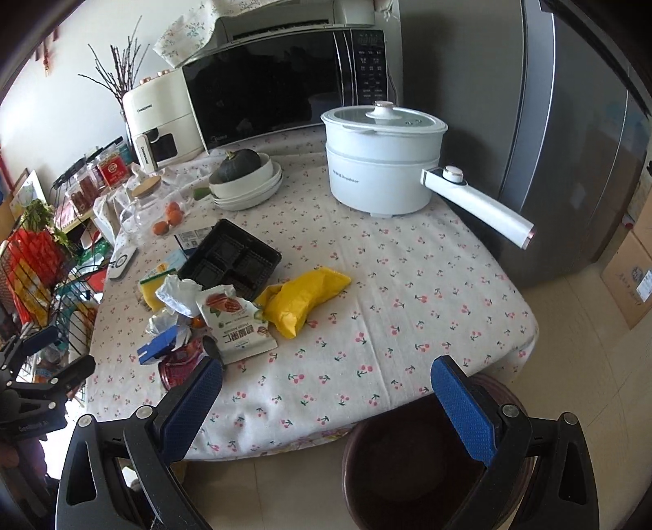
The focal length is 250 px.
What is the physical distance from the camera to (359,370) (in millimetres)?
273

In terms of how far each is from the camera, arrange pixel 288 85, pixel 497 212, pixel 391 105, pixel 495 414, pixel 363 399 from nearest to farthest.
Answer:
pixel 495 414 < pixel 363 399 < pixel 497 212 < pixel 391 105 < pixel 288 85

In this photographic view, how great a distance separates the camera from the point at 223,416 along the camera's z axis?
24.8cm

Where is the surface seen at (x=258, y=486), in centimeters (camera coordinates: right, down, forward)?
(-15.8, 45.9, 42.4)

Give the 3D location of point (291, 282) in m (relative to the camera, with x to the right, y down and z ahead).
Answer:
(-0.048, -0.006, 0.335)

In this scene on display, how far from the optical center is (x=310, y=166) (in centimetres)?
60.0

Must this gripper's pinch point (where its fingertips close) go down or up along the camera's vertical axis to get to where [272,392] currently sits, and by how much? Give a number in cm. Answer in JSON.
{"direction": "down", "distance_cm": 8.4}

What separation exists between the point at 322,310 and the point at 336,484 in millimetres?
410

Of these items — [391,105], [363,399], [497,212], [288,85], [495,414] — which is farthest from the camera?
[288,85]

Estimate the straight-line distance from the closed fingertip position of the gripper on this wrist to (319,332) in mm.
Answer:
182

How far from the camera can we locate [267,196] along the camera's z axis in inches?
19.81

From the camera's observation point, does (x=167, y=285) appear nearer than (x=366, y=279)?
Yes

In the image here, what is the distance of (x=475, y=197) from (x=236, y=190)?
0.444 meters

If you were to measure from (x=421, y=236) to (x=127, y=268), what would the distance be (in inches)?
24.75

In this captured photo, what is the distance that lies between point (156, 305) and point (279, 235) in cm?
24.3

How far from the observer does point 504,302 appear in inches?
12.10

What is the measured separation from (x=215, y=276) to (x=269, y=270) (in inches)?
3.32

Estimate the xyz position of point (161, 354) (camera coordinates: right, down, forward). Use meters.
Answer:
(-0.202, 0.082, 0.249)

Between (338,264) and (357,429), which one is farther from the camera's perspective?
(338,264)

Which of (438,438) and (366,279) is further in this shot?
(438,438)

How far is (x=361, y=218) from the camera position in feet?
1.504

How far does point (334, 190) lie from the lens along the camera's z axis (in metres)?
0.478

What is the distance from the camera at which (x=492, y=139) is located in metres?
0.373

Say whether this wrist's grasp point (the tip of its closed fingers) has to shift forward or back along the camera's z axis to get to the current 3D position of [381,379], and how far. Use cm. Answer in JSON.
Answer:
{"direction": "forward", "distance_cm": 13.3}

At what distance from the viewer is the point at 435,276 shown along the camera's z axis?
13.90 inches

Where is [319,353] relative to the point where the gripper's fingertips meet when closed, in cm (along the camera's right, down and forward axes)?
(-1.0, 4.2, 16.1)

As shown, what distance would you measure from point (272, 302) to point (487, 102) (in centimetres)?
57.1
